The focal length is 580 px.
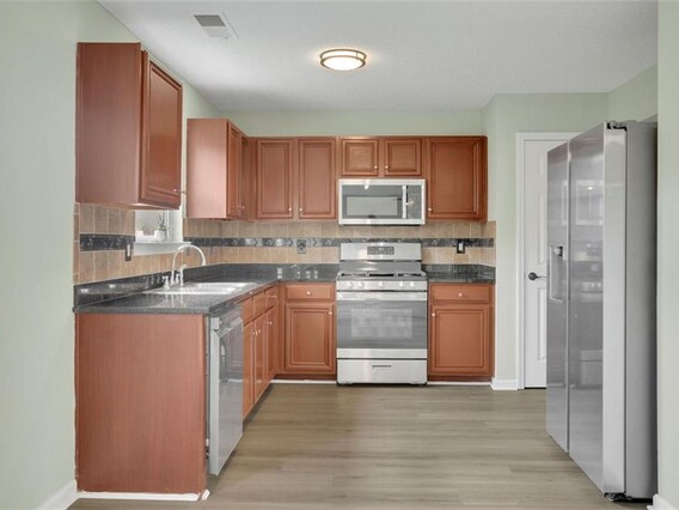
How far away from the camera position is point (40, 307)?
2452 mm

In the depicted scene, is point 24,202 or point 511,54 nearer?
point 24,202

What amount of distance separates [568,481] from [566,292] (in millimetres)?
962

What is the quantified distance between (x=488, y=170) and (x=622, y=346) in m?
2.66

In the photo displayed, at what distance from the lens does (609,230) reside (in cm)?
265

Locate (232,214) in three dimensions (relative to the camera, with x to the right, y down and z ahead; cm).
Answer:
(-84, -32, 460)

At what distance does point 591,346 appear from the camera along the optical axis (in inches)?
111

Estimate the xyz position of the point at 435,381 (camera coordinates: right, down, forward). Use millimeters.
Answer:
(834, 1092, 4992)

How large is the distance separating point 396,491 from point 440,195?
9.69 feet

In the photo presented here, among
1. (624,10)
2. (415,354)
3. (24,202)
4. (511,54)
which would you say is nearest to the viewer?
(24,202)

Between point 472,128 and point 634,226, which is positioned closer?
point 634,226

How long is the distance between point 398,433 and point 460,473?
27.0 inches

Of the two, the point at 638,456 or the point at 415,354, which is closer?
the point at 638,456

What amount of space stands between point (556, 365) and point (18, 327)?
2.69 m

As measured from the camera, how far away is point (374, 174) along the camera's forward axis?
5.19m

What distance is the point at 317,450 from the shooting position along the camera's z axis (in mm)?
3346

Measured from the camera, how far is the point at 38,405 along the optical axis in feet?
8.03

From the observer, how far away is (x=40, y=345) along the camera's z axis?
2.45 metres

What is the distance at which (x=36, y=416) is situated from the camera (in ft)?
7.98

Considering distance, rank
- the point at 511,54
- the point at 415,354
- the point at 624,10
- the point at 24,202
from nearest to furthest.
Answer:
the point at 24,202 < the point at 624,10 < the point at 511,54 < the point at 415,354

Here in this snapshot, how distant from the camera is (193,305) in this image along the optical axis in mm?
2794

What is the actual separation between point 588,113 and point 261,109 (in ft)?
9.34

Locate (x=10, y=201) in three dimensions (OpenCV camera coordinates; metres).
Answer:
(-1.26, -0.20, 2.25)
